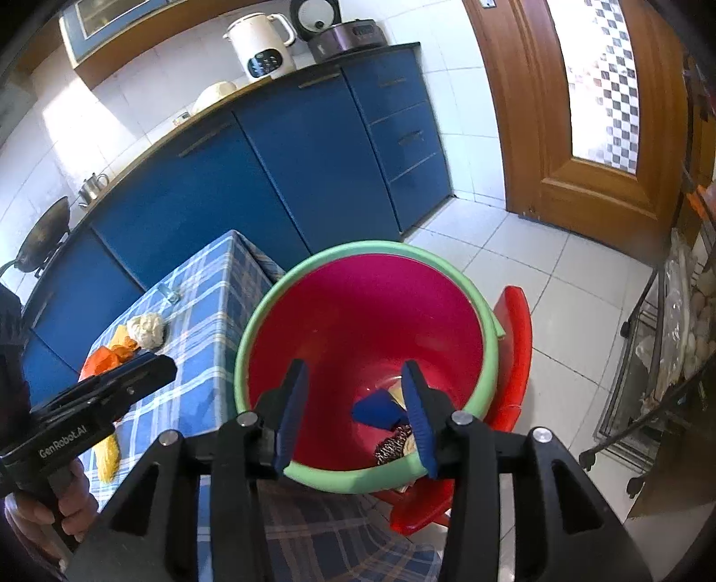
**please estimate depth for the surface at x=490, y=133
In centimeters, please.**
That's 85.3 centimeters.

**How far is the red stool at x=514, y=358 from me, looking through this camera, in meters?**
The depth is 0.206 meters.

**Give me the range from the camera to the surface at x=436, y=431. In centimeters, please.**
I'd say 7.2 centimeters.

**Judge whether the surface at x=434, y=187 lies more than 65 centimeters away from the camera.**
yes

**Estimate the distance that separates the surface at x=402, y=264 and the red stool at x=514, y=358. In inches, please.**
About 6.0 inches, straight-line.

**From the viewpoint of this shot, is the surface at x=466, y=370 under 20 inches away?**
yes

